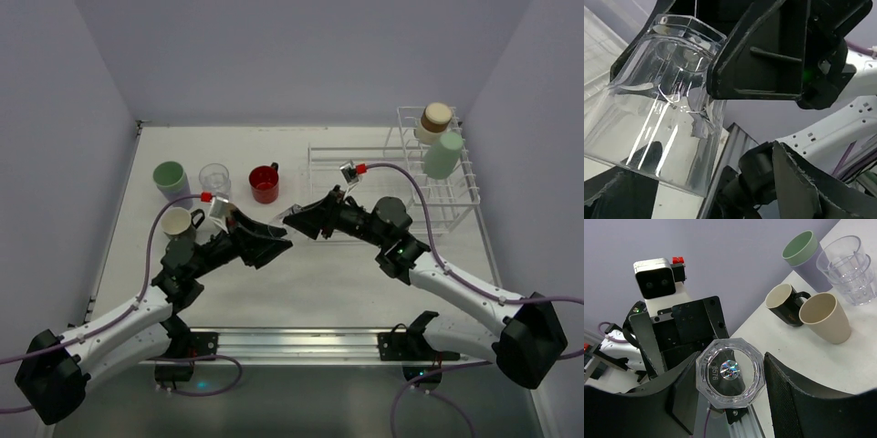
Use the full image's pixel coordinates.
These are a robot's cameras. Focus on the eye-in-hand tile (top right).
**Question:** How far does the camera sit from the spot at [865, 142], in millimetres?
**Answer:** 706

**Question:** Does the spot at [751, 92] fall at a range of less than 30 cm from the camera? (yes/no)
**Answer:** Yes.

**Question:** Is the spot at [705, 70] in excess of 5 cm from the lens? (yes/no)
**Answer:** Yes.

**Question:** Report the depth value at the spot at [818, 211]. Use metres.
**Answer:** 0.087

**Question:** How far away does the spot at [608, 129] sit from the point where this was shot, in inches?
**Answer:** 4.2

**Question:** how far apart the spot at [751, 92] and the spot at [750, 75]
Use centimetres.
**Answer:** 0.9

